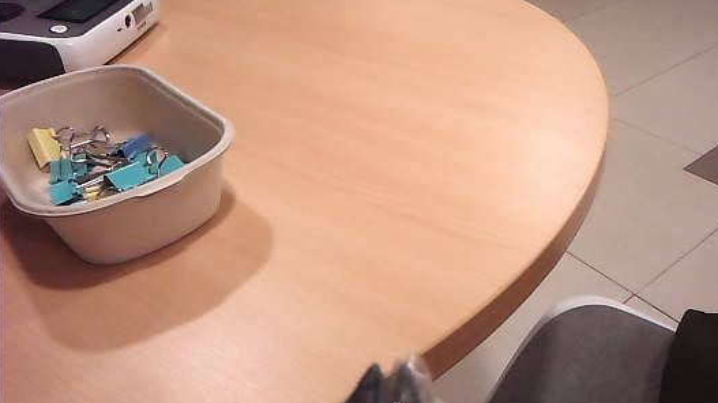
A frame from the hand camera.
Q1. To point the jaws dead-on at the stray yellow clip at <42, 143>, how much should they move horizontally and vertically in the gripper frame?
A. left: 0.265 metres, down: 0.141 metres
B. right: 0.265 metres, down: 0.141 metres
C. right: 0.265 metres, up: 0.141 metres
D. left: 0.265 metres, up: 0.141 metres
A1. A.

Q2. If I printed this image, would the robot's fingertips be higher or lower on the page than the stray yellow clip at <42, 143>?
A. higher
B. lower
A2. B.

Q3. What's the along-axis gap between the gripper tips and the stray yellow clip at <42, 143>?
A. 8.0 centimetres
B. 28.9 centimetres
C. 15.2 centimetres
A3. B.

